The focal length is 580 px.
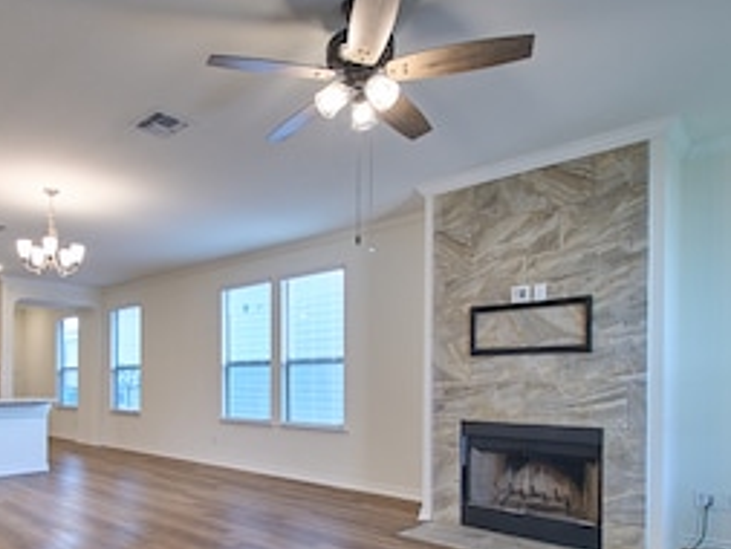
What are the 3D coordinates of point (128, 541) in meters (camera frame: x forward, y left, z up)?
(3.40, 1.62, -1.81)

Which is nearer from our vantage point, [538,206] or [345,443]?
[538,206]

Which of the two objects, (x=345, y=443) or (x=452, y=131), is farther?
(x=345, y=443)

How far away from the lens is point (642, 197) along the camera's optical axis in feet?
13.5

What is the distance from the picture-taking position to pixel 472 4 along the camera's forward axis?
2.74 m

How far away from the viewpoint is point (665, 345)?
396 centimetres

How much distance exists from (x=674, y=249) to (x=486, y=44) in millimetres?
2261

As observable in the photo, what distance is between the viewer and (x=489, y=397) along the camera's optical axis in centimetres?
438

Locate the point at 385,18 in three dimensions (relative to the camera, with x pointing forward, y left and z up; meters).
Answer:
(2.33, -0.01, 0.86)

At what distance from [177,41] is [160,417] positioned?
6053 millimetres

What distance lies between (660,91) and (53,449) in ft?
26.9

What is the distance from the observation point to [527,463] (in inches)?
169

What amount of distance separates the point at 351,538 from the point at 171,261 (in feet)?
14.9

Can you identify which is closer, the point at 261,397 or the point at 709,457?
the point at 709,457

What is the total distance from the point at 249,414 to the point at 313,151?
368 cm

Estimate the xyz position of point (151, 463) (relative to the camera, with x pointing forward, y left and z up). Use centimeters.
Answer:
(672, 280, -245)

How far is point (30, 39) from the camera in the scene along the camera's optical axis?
2548 mm

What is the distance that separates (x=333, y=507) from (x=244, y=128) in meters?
3.17

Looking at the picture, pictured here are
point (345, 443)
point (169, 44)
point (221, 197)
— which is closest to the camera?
point (169, 44)

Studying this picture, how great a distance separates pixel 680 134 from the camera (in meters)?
4.25

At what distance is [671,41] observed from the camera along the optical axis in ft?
10.6

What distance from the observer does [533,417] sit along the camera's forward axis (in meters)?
4.20

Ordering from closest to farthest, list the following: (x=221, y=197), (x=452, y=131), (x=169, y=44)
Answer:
(x=169, y=44), (x=452, y=131), (x=221, y=197)
